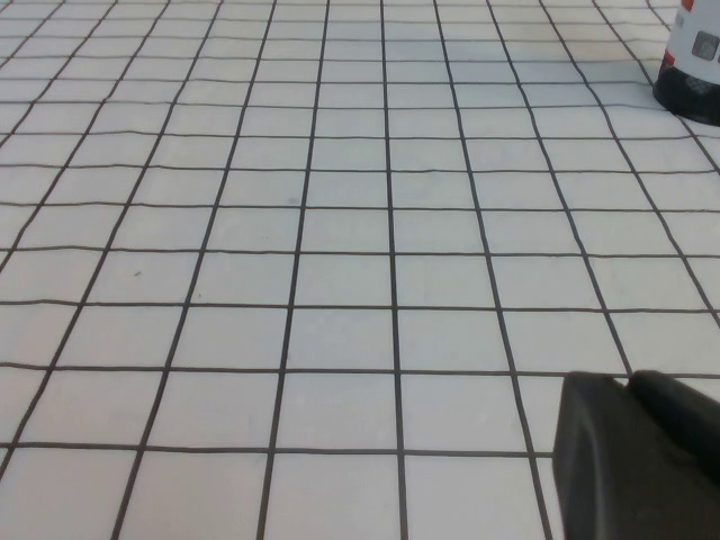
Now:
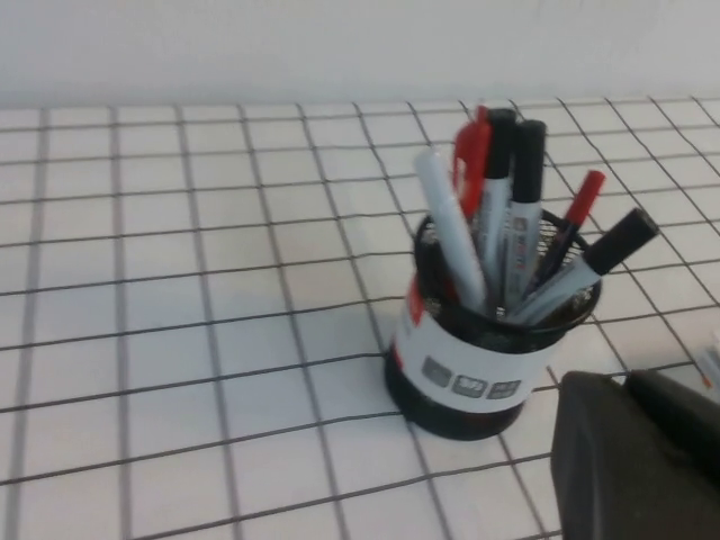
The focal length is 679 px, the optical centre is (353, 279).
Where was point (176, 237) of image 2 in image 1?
[481, 29]
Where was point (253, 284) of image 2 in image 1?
[543, 51]
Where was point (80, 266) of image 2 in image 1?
[414, 37]
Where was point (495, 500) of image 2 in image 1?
out of view
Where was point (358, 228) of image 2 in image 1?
[630, 32]
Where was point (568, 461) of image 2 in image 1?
on the gripper
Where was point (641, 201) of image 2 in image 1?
out of view
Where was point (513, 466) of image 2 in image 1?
out of view
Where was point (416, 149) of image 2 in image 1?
out of view
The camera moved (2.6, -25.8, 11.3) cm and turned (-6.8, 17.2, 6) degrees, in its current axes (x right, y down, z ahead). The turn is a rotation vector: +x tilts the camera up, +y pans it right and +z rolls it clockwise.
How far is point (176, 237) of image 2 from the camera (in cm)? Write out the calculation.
Match in image 1: (481, 29)
Lens distortion: small
Corrected for the turn = (481, 29) rotated by (6.8, -17.2, -6) degrees = (244, -68)
Disparity in y = -68 - 237 = -305 px
Pixels from centre = -68 - 279 = -347 px
Depth = (focal length × move down - pixels from centre × move ahead) / disparity = (679 × (-25.8) - (-347) × 11.3) / (-305) = (-17518.2 - (-3921.1)) / (-305) = -13597.1 / (-305) = 44.6 cm
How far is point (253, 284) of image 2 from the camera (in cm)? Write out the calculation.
Match in image 1: (543, 51)
Lens distortion: small
Corrected for the turn = (543, 51) rotated by (6.8, -17.2, -6) degrees = (309, -42)
Disparity in y = -42 - 284 = -326 px
Pixels from centre = -42 - 279 = -321 px
Depth = (focal length × move down - pixels from centre × move ahead) / disparity = (679 × (-25.8) - (-321) × 11.3) / (-326) = (-17518.2 - (-3627.3)) / (-326) = -13890.9 / (-326) = 42.6 cm
